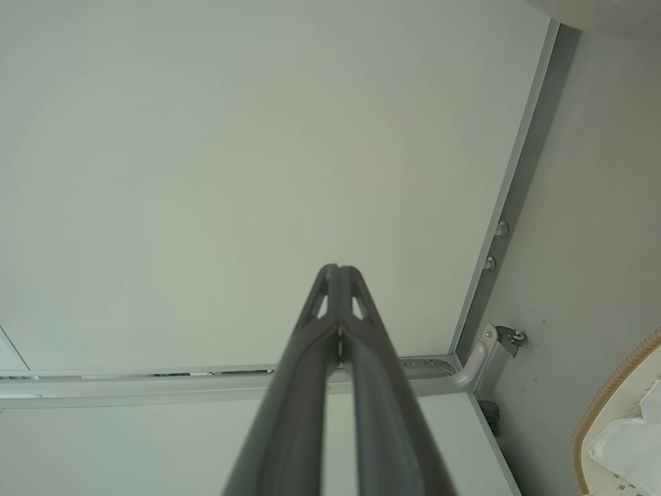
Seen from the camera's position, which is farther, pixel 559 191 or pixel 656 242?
pixel 559 191

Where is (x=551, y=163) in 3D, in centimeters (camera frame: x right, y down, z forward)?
(43.5, -16.6, 65.8)

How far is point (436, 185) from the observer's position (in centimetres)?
68.8

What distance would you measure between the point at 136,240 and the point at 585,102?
878 millimetres

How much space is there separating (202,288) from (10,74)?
1.645 ft

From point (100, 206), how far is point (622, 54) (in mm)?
925

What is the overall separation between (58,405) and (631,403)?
1074 millimetres

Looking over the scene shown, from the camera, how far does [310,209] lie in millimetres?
692

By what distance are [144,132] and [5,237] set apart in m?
0.38

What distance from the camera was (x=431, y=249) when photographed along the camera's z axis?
771 millimetres

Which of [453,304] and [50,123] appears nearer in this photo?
[50,123]

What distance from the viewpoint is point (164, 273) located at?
735 millimetres

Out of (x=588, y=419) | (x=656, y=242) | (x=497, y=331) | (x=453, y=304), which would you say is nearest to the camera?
(x=588, y=419)

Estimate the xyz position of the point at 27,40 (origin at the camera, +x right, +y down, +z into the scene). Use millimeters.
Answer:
(-468, -319, 492)

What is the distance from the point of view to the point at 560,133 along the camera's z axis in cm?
63.1

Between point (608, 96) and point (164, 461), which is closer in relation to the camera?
point (608, 96)

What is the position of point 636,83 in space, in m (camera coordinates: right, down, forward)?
(0.448, -0.240, 0.477)

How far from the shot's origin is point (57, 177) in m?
0.60

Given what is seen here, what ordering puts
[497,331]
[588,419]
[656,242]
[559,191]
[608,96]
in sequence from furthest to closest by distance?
[497,331] → [559,191] → [608,96] → [656,242] → [588,419]

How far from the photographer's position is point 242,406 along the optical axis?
31.12 inches

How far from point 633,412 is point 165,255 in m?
0.80

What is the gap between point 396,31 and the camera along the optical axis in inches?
21.25

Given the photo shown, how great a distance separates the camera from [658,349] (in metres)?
0.33
